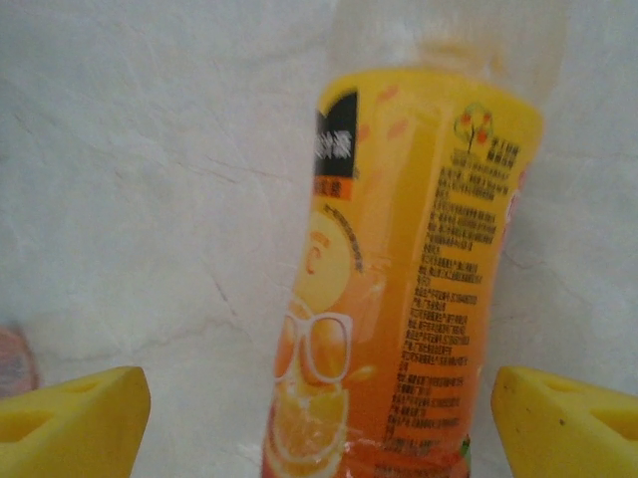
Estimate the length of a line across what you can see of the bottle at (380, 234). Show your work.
True size ~ 4.9 cm
Edges: (309, 222), (499, 254)
Size in the image = sqrt((499 - 309)**2 + (254 - 222)**2) = 193 px
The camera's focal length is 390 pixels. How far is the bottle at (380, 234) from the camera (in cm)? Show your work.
Distance from the camera = focal length * true size / size in the image = 390 * 4.9 / 193 = 9.9 cm
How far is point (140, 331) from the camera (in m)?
0.20
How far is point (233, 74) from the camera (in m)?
0.18
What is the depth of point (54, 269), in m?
0.23
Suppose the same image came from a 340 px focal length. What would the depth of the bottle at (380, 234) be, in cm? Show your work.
Distance from the camera = focal length * true size / size in the image = 340 * 4.9 / 193 = 8.6 cm
